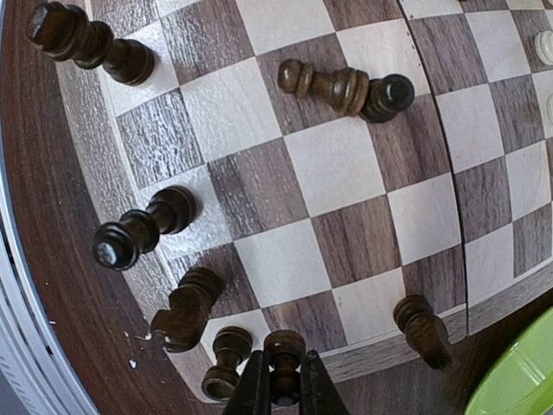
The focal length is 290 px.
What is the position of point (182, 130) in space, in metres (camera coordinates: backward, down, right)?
(-0.100, -0.027, -0.036)

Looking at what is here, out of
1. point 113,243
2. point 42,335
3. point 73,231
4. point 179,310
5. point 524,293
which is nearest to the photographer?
point 113,243

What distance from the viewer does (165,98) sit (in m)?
0.098

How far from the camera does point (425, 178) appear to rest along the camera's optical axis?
0.329 feet

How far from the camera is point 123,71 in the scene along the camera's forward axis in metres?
0.083

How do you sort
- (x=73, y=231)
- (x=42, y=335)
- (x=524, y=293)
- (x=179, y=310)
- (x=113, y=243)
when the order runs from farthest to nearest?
1. (x=42, y=335)
2. (x=73, y=231)
3. (x=524, y=293)
4. (x=179, y=310)
5. (x=113, y=243)

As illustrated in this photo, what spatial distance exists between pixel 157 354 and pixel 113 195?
10.5 centimetres

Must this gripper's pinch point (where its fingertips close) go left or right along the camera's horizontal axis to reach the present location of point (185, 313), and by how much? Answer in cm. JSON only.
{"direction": "left", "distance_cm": 3.2}

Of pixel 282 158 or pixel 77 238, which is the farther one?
pixel 77 238

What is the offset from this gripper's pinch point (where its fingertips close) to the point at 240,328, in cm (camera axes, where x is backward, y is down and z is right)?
(-2.4, -0.2, -1.9)

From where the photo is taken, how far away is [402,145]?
0.098m

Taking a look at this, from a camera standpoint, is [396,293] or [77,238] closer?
[396,293]

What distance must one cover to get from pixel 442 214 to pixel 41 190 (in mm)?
206

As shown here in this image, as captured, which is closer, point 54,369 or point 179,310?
point 179,310

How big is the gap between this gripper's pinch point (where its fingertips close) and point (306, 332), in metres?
0.026

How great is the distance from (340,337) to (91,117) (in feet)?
0.460

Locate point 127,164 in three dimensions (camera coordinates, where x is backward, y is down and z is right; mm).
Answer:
(-104, -16, -60)

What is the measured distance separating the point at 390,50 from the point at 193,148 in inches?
3.14

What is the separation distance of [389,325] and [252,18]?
134mm

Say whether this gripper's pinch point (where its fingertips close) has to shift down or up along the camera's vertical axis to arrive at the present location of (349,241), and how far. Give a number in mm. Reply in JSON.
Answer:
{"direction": "up", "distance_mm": 41}

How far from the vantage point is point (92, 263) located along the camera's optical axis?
14.1cm

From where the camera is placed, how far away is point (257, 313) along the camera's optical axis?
0.115 metres

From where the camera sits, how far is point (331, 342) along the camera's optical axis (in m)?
0.117

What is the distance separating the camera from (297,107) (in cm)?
9.7

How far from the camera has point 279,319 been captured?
0.115 meters

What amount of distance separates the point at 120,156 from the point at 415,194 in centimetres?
11.4

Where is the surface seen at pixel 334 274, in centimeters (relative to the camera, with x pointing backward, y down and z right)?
(-11.0, 2.7, 2.1)
